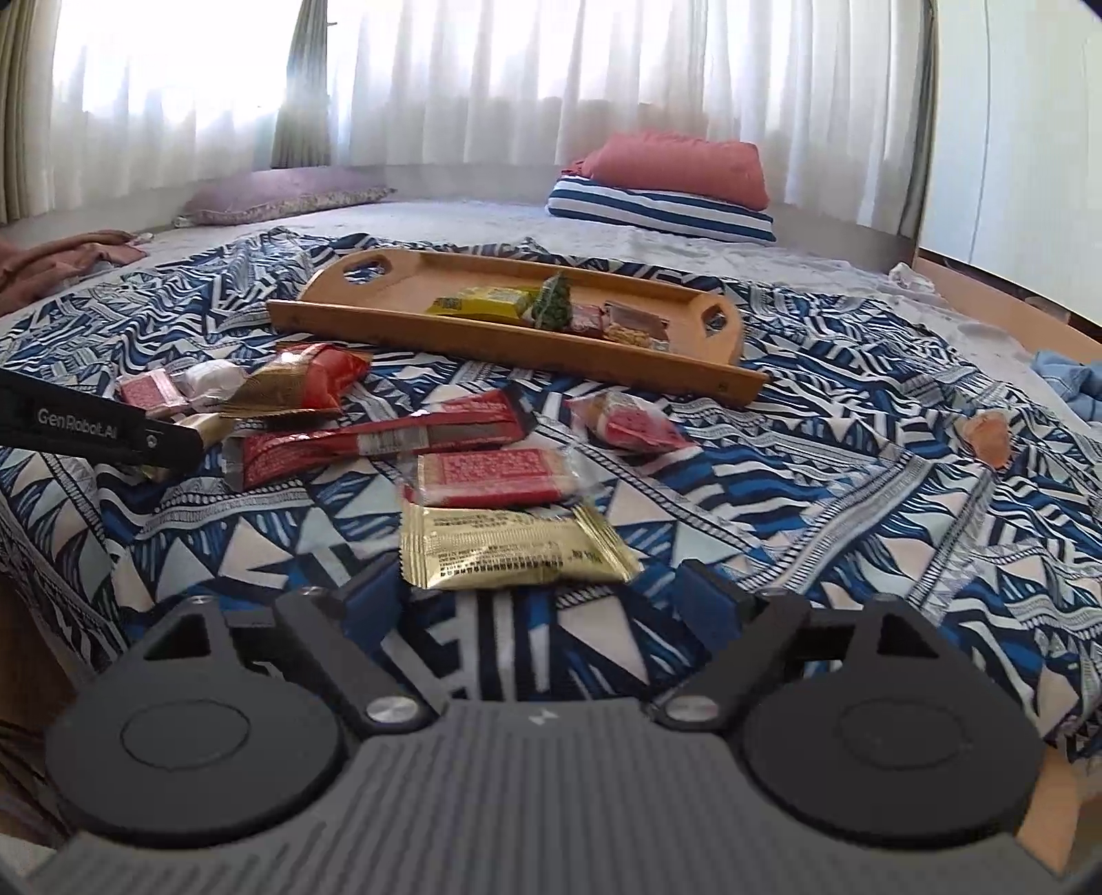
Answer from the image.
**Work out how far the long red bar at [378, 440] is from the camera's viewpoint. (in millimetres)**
around 225 mm

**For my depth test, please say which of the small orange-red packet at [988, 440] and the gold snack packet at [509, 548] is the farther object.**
the small orange-red packet

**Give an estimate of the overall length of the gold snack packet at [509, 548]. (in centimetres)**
around 7.8 cm

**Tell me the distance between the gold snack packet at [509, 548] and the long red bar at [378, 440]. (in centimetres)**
around 9.7 cm

